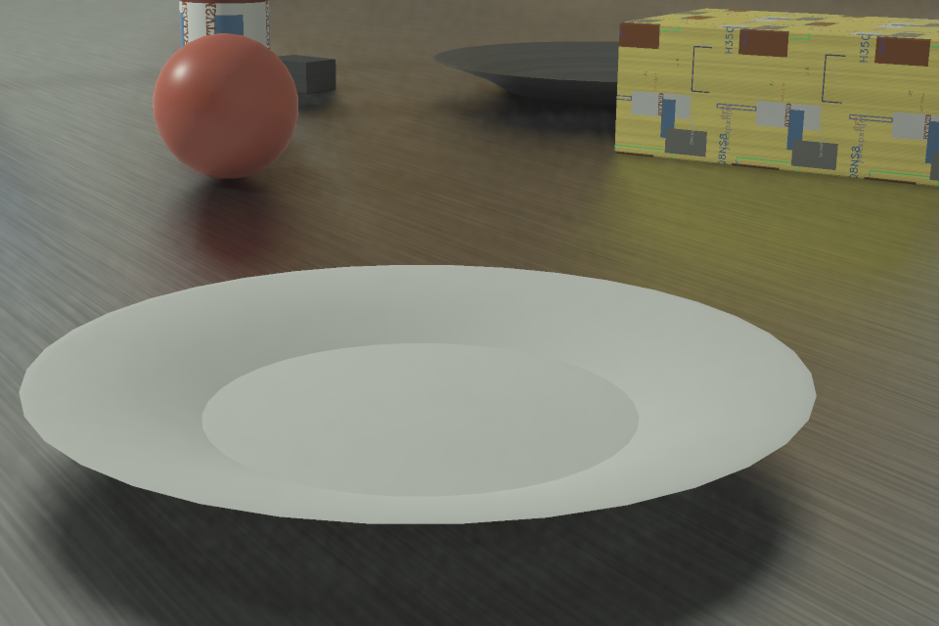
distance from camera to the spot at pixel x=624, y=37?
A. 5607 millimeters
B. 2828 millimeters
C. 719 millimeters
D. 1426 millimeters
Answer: C.
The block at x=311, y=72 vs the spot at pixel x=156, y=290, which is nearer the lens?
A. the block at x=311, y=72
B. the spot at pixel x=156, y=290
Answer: B.
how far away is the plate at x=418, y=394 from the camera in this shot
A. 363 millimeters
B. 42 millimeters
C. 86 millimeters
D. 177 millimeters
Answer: A.
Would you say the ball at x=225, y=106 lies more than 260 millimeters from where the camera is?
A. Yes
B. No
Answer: A.
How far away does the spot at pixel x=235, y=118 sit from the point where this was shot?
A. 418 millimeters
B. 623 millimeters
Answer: B.
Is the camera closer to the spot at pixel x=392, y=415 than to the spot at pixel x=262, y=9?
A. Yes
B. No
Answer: A.
